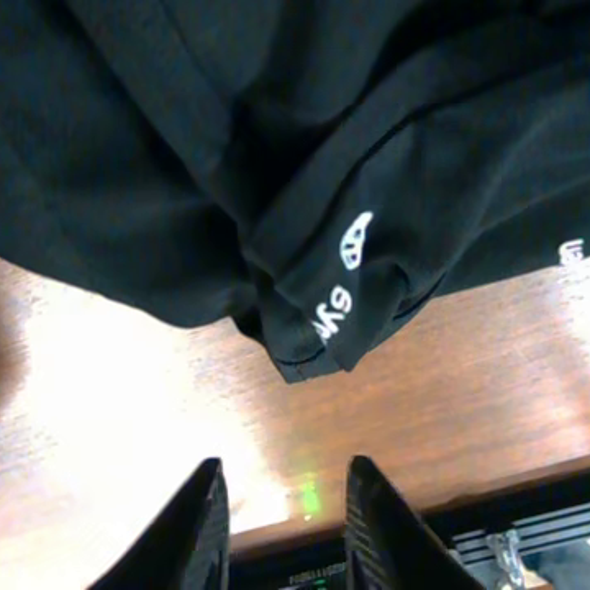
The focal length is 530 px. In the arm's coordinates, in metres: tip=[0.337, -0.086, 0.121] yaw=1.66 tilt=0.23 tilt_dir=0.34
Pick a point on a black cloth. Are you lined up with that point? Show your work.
Black cloth: at (258, 148)
Spot straight below the gripper: (274, 239)
Gap right in the image: about -0.004 m
Gap up in the image: about 0.022 m
Image right, in the arm's axes = (cos(yaw), sin(yaw)) = (cos(1.66), sin(1.66)) = (-0.089, 0.996)
Image up, in the arm's axes = (-sin(yaw), cos(yaw)) = (-0.996, -0.089)
Move = gap right * image right + gap up * image up = -0.004 * (-0.089, 0.996) + 0.022 * (-0.996, -0.089) = (-0.022, -0.006) m
Target = tip + move = (0.337, -0.086) + (-0.022, -0.006) = (0.315, -0.092) m
Distance to move = sqrt((-0.022)^2 + (-0.006)^2) = 0.023 m
Lined up (within 0.02 m)? 0.023 >= 0.02, so no
